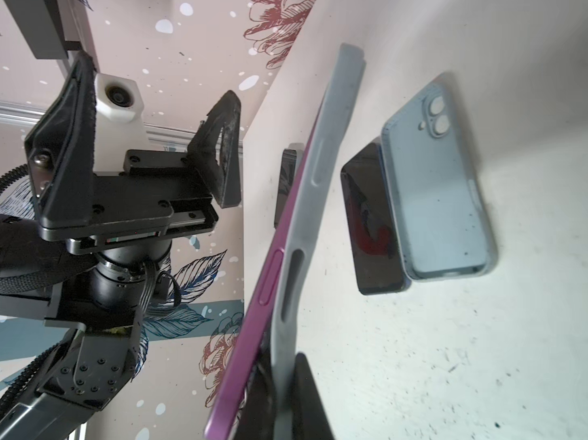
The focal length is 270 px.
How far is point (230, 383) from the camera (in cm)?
8.0
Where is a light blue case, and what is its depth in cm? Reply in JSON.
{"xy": [442, 223], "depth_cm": 22.4}
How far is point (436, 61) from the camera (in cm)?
23.8
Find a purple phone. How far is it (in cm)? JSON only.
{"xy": [234, 382], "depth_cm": 8.0}
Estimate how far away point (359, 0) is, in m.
0.346
